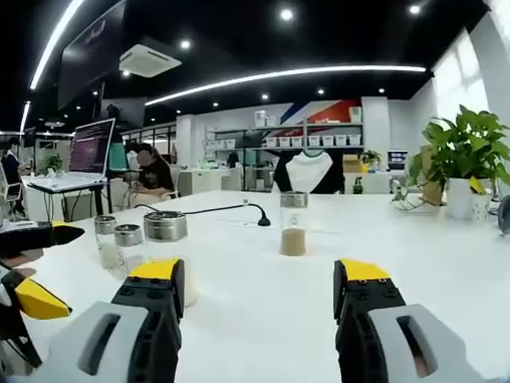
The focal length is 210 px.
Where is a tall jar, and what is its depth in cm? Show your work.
Location: (293, 201)
Edges: (281, 224), (306, 224)
Size in the image = 306 − 281 = 25 px
Real size ≈ 4.9 cm
Depth = focal length × real size / size in the image = 210 × 4.9 / 25 = 41.2 cm
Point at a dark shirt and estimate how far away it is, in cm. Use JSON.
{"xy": [155, 176], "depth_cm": 222.0}
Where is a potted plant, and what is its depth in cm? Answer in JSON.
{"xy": [371, 157], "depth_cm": 284.3}
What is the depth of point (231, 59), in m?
3.673
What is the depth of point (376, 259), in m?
0.331
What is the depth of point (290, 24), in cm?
261.9
